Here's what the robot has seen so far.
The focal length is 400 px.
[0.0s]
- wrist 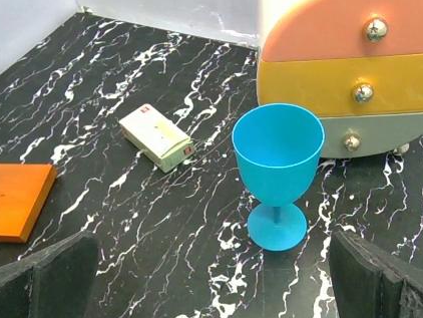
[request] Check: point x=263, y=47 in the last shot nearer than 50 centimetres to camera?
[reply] yes
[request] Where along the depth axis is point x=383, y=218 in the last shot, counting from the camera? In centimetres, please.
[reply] About 47.5 centimetres.
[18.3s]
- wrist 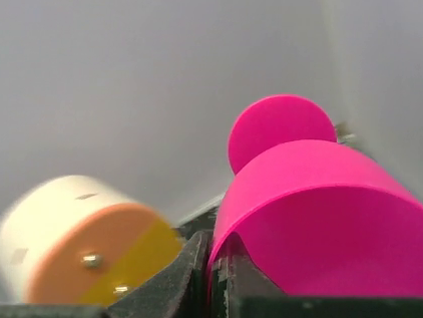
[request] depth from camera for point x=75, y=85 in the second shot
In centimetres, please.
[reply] The camera is 64.7 centimetres from point x=75, y=85 in the second shot.
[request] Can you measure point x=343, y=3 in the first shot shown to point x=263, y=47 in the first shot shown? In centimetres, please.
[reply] They're about 8.8 centimetres apart.
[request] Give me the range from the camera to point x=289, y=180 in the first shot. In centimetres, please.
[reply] Looks like 35.7 centimetres.
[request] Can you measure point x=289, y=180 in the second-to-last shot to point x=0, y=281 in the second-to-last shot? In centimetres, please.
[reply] Best guess: 29.2 centimetres.
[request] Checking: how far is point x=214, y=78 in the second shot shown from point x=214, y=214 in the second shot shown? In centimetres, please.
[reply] Estimated: 25.8 centimetres.
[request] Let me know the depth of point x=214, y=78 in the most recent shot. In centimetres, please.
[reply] Looks like 70.5 centimetres.
